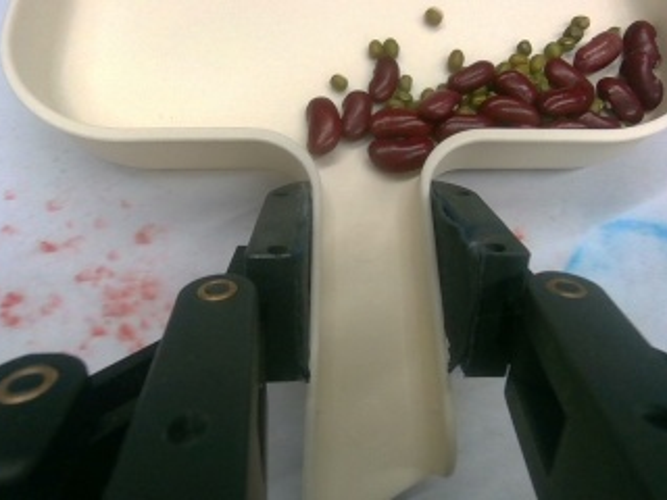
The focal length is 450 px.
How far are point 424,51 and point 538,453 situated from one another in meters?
0.108

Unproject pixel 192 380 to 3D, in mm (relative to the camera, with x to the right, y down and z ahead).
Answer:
(-15, 14, 48)

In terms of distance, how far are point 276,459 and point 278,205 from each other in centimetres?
5.8

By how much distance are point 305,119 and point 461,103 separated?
0.135 ft

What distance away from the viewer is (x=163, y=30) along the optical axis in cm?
13.0

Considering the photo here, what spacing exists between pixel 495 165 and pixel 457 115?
17mm

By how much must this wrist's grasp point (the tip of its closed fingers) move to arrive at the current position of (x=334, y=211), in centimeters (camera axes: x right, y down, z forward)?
(-0.7, -0.5, 0.1)

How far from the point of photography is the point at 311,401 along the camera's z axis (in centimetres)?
9.0

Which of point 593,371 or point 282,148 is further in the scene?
point 282,148

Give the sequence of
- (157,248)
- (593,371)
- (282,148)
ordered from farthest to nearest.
(157,248) → (282,148) → (593,371)

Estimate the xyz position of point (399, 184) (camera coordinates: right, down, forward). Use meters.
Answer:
(0.016, -0.016, 0.110)

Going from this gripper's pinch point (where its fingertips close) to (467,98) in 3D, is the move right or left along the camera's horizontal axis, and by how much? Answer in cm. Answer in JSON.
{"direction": "right", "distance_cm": 2.8}

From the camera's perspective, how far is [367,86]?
0.404ft

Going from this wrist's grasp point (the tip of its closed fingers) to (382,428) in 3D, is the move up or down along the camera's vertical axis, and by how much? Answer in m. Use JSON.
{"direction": "down", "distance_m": 0.041}

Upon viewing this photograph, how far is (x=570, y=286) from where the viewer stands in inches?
2.57

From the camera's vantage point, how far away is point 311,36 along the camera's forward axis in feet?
0.426

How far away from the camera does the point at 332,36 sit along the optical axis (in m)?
0.130

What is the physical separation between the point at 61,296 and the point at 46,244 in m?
0.015

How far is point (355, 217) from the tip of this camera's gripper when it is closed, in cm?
0.4

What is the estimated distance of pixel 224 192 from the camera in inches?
4.89

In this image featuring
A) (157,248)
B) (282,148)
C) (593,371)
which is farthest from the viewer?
(157,248)

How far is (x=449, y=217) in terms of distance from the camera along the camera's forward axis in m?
0.082

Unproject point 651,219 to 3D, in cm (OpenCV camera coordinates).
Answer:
(8.7, -0.8, 12.1)

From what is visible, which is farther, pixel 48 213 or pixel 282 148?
pixel 48 213

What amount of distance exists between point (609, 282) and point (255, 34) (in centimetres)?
11.9

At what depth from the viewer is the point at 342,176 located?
0.362 ft
